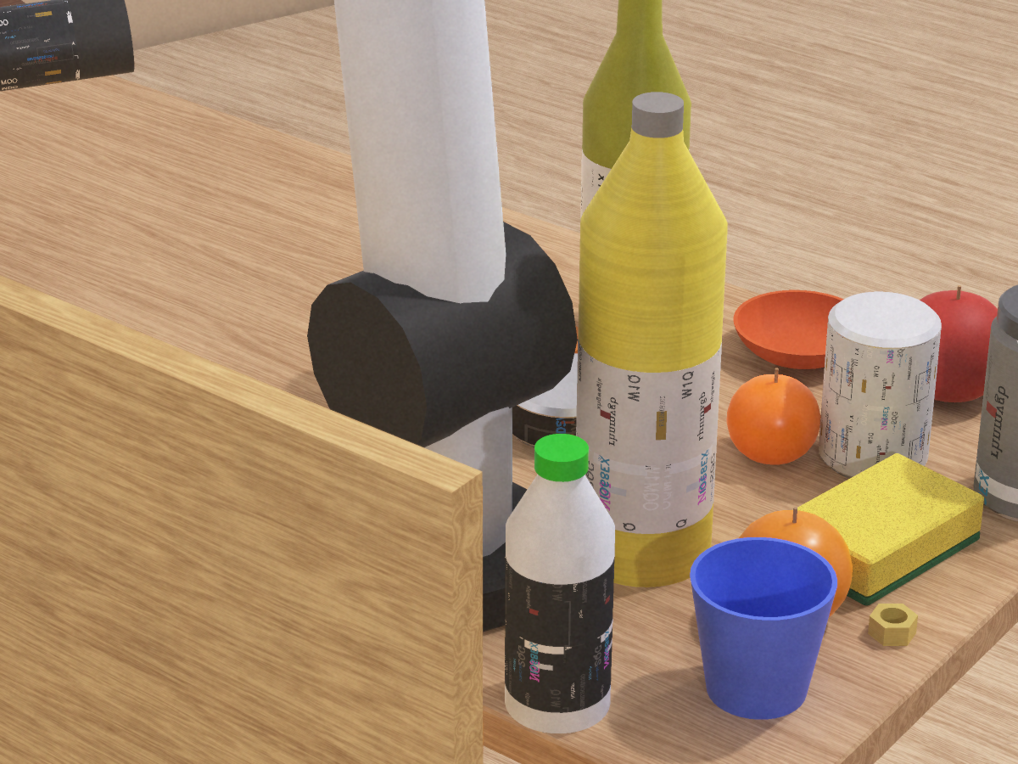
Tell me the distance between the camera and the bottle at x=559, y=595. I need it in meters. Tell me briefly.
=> Approximately 1.44 m.
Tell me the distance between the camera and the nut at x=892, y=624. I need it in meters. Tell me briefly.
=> Approximately 1.56 m.
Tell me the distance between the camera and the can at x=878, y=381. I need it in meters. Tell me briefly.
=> Approximately 1.68 m.
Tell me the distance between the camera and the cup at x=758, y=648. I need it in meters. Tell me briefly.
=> Approximately 1.46 m.
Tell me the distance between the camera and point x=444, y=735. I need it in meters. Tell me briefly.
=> Approximately 1.09 m.
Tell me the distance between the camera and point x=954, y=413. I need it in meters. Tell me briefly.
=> Approximately 1.80 m.
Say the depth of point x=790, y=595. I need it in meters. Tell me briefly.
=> 1.53 m.
